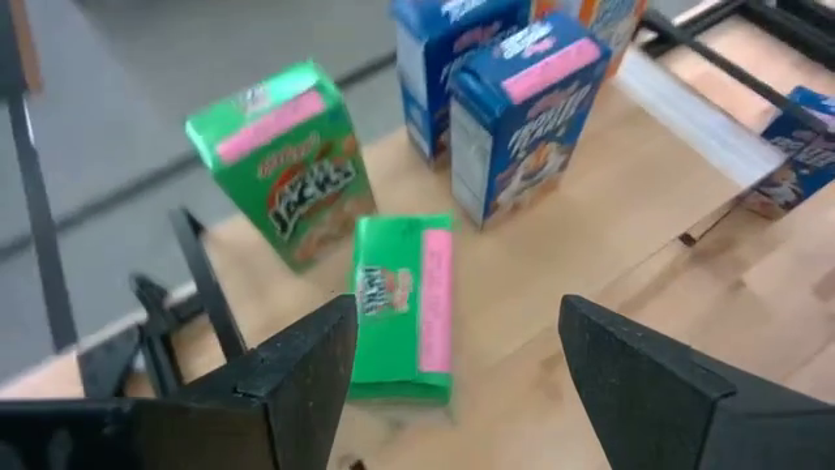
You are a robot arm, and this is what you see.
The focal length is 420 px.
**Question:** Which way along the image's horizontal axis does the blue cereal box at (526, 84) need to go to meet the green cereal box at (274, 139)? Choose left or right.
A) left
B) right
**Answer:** A

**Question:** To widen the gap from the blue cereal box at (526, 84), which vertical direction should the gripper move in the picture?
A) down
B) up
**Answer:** A

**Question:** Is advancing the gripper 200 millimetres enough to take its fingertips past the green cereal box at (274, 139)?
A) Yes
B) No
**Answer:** A

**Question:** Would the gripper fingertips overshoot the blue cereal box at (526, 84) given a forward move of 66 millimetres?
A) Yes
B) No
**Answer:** B

